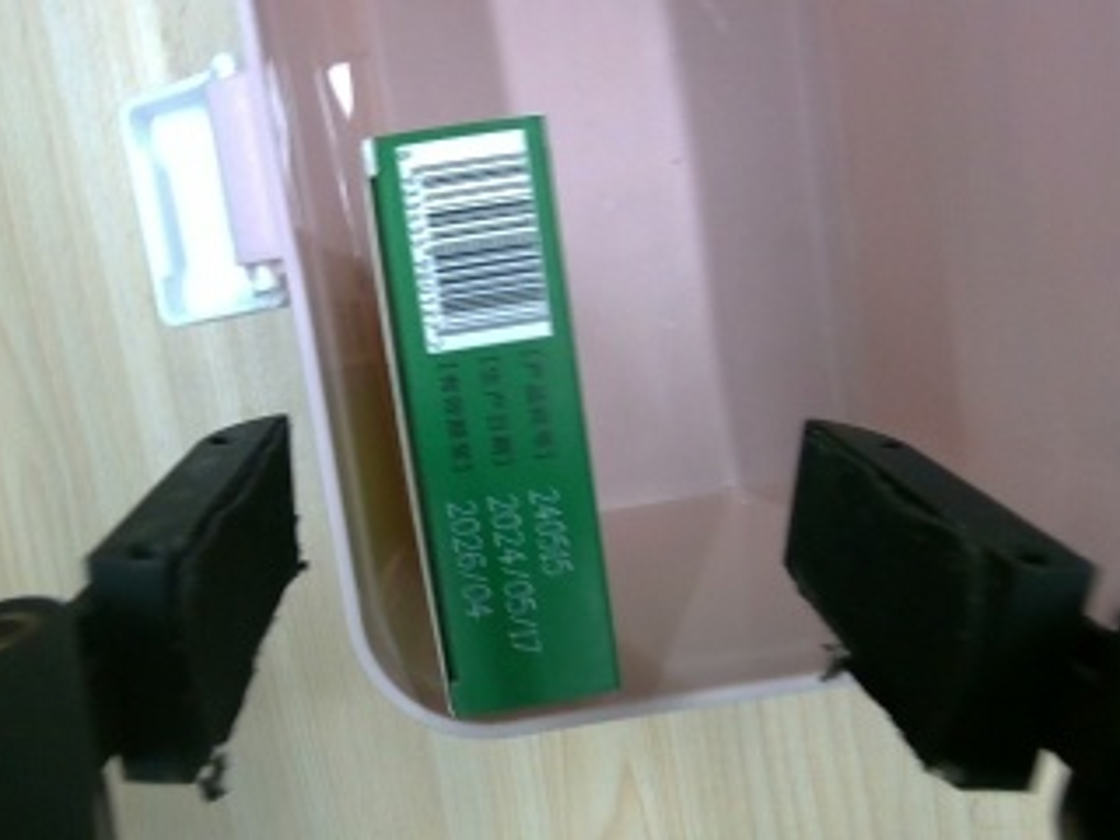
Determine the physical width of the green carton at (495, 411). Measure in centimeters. roughly 2.8 centimeters
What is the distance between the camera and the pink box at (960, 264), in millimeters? roughly 197 millimeters
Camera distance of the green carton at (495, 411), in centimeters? roughly 12.0 centimeters
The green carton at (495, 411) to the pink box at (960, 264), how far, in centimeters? roughly 15.1 centimeters
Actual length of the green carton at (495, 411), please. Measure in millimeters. roughly 96 millimeters
